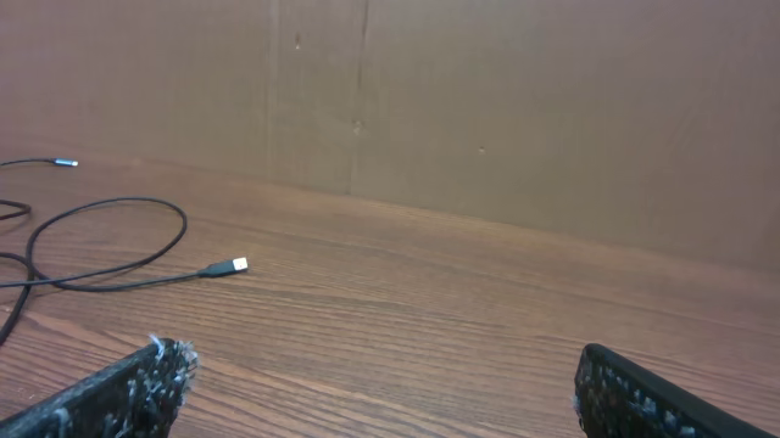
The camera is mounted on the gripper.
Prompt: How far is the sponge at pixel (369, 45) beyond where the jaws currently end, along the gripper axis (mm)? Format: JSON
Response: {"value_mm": null}

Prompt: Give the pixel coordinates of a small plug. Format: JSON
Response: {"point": [229, 267]}

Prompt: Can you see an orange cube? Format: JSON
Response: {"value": false}

